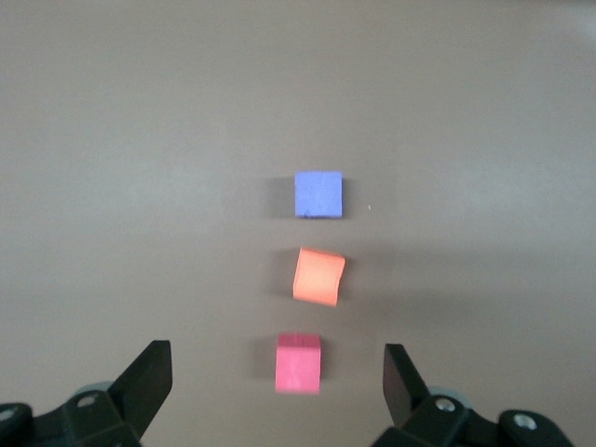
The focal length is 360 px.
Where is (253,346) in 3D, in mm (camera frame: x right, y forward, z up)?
(-71, 540, -179)

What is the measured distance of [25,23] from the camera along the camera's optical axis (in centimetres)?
52.1

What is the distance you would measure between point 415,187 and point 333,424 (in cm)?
37.8

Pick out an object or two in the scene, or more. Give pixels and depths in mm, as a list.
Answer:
- red-pink cube (298, 363): 486 mm
- purple-blue cube (318, 193): 480 mm
- orange block (318, 276): 495 mm

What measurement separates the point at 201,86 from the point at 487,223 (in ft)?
1.550

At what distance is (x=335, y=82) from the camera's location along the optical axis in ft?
1.745

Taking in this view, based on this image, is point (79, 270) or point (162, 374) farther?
point (79, 270)

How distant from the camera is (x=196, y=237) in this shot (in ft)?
1.754

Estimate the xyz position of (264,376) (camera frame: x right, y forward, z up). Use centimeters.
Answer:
(-5.6, 54.1, -22.4)

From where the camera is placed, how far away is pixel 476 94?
53.5 cm

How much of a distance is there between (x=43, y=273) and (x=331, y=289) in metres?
0.427

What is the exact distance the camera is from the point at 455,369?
545 mm

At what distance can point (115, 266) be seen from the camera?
533 millimetres

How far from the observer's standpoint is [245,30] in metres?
0.528

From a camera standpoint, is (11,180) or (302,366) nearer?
(302,366)

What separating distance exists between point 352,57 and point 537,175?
331 mm

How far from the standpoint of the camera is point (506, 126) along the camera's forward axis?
0.537 m
